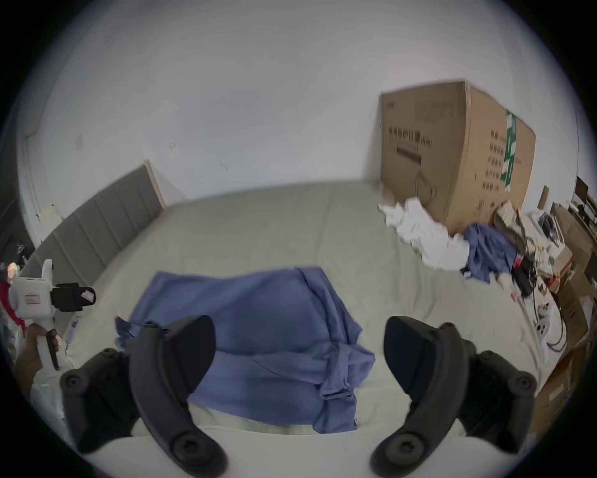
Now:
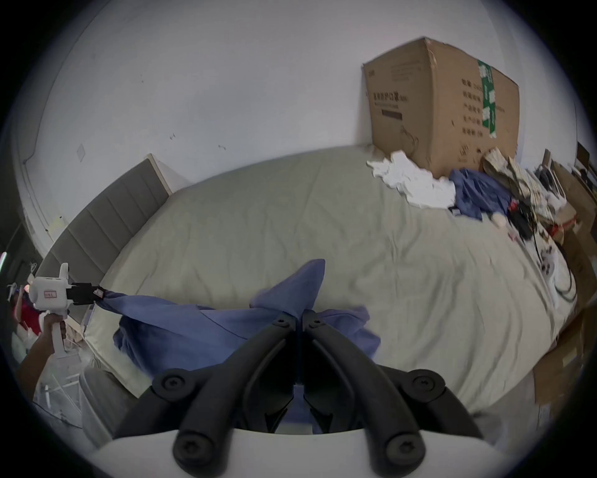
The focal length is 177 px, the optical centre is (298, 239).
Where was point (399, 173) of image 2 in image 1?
[415, 226]
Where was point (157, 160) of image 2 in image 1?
[154, 168]
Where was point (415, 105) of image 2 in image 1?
[440, 153]
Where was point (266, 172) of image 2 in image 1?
[269, 203]
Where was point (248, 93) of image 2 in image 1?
[259, 111]
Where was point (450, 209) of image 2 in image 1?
[461, 272]
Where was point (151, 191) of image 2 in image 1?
[143, 202]
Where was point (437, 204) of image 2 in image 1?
[451, 267]
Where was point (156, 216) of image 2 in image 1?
[146, 231]
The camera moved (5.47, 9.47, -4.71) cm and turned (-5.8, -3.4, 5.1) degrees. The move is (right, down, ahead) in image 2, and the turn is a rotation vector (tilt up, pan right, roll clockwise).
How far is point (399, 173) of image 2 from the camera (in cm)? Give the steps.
Same point in image 1: (415, 226)
Lens distortion: too large to triangulate
Estimated depth: about 49.7 cm
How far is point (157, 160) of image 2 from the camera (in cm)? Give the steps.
Same point in image 1: (154, 168)
Lens distortion: too large to triangulate
Estimated depth: about 98.0 cm
